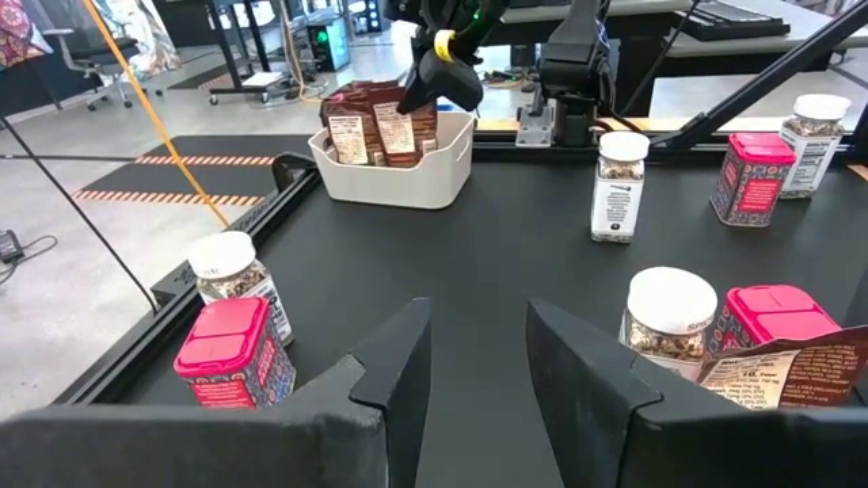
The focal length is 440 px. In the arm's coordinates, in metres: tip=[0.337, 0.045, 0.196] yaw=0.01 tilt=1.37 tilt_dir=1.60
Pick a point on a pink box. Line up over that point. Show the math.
Pink box: pixel (233, 365)
Spot straight below the gripper: below the picture
Gap right in the picture ≈ -0.145 m
Gap up in the picture ≈ 0.105 m
Picture right, in the arm's axes = (cos(yaw), sin(yaw)) = (cos(0.01), sin(0.01)) = (1.000, 0.010)
Picture up, in the arm's axes = (-sin(yaw), cos(yaw)) = (-0.010, 1.000)
Move = gap right × picture right + gap up × picture up = -0.145 × (1.000, 0.010) + 0.105 × (-0.010, 1.000) = (-0.146, 0.104) m
Goal = tip + move = (0.337, 0.045) + (-0.146, 0.104) = (0.191, 0.149) m
Distance to move = √((-0.146)² + 0.104²) = 0.179 m
Lined up before moving (within 0.02 m)? 0.179 ≥ 0.02, so no
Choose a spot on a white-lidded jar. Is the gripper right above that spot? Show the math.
White-lidded jar: pixel (670, 311)
Spot straight below the gripper: below the picture
Gap right in the picture ≈ 0.108 m
Gap up in the picture ≈ 0.102 m
Picture right, in the arm's axes = (cos(yaw), sin(yaw)) = (cos(0.01), sin(0.01)) = (1.000, 0.010)
Picture up, in the arm's axes = (-sin(yaw), cos(yaw)) = (-0.010, 1.000)
Move = gap right × picture right + gap up × picture up = 0.108 × (1.000, 0.010) + 0.102 × (-0.010, 1.000) = (0.107, 0.103) m
Goal = tip + move = (0.337, 0.045) + (0.107, 0.103) = (0.444, 0.148) m
Distance to move = √(0.107² + 0.103²) = 0.149 m
Lined up (within 0.02 m)? 0.149 ≥ 0.02, so no
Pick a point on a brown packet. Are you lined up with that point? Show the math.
Brown packet: pixel (408, 130)
Spot straight below the gripper: below the picture
Gap right in the picture ≈ -0.053 m
Gap up in the picture ≈ 0.434 m
Picture right, in the arm's axes = (cos(yaw), sin(yaw)) = (cos(0.01), sin(0.01)) = (1.000, 0.010)
Picture up, in the arm's axes = (-sin(yaw), cos(yaw)) = (-0.010, 1.000)
Move = gap right × picture right + gap up × picture up = -0.053 × (1.000, 0.010) + 0.434 × (-0.010, 1.000) = (-0.057, 0.433) m
Goal = tip + move = (0.337, 0.045) + (-0.057, 0.433) = (0.280, 0.478) m
Distance to move = √((-0.057)² + 0.433²) = 0.437 m
Lined up (within 0.02 m)? 0.437 ≥ 0.02, so no
